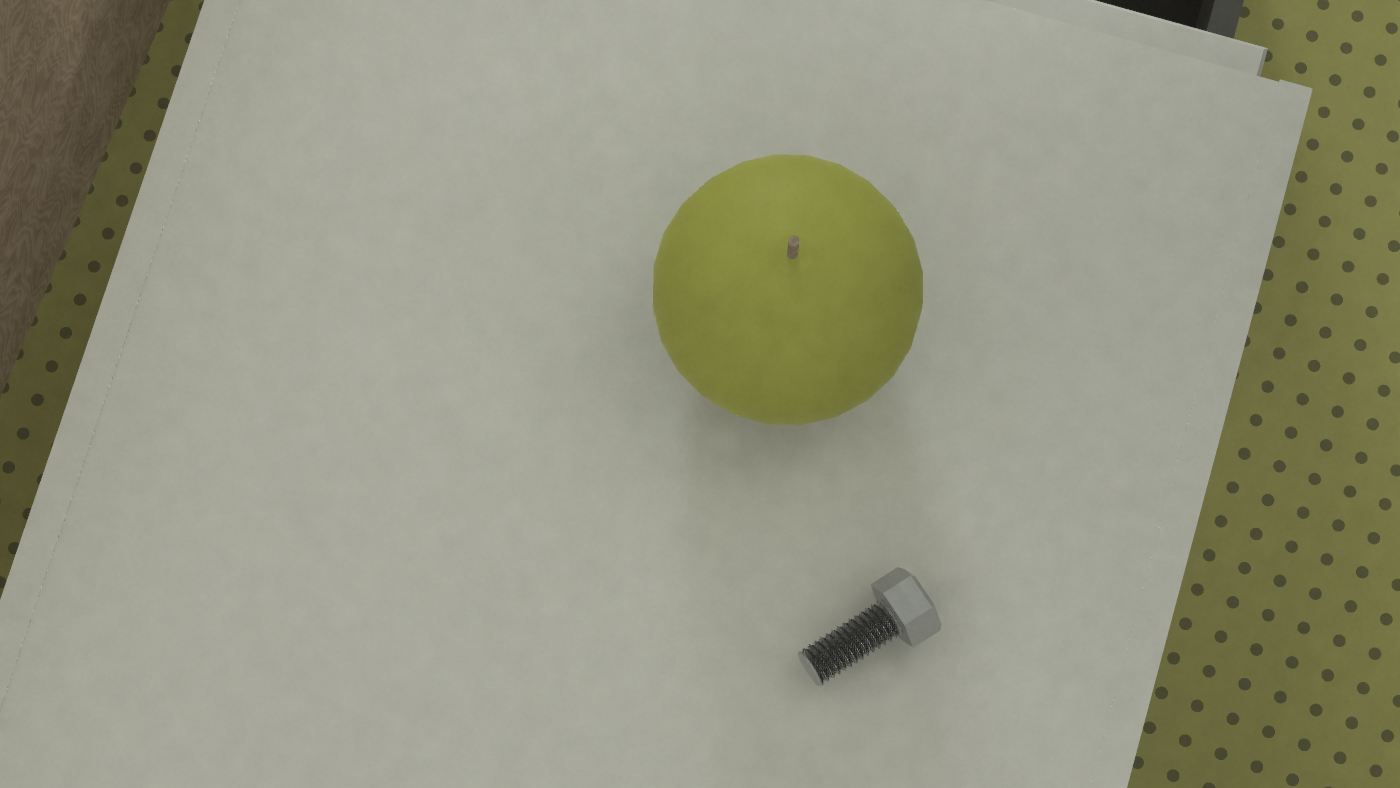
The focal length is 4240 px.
| pixel (1226, 1) camera depth | 121.1 centimetres. |
| the bolt at (875, 626) camera depth | 98.5 centimetres. |
| pixel (354, 767) camera depth | 98.7 centimetres. |
| pixel (1226, 393) camera depth | 101.3 centimetres. |
